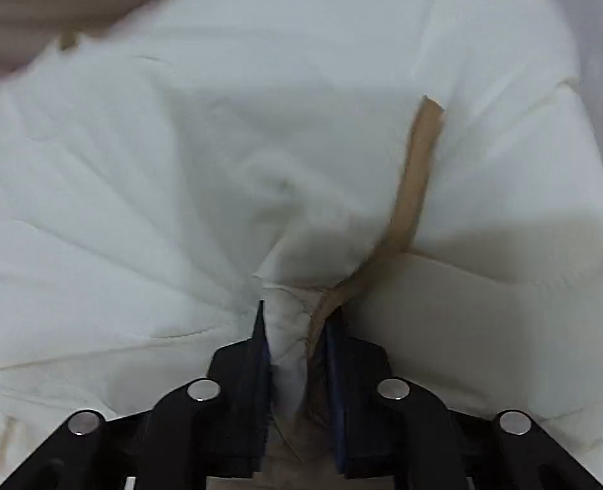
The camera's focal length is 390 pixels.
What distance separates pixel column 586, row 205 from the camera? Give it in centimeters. 11.2 cm
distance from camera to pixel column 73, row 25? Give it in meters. 0.299 m
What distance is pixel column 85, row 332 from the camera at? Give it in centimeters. 15.9 cm
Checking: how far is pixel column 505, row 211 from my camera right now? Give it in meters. 0.125 m
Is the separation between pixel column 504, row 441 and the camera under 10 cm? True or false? True
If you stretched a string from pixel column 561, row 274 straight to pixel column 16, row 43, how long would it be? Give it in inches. 19.8 in
